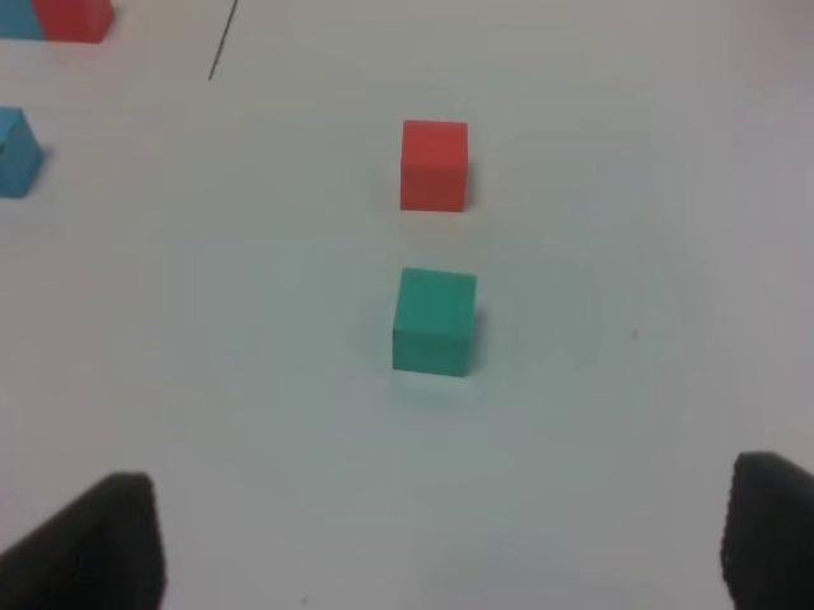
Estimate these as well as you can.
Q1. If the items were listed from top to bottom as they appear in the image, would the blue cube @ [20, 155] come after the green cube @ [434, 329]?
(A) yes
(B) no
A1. (B)

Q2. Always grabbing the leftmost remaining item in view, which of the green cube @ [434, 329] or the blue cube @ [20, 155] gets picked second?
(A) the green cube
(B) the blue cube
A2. (A)

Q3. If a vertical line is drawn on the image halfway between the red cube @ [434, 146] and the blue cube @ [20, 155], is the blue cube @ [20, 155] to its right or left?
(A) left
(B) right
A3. (A)

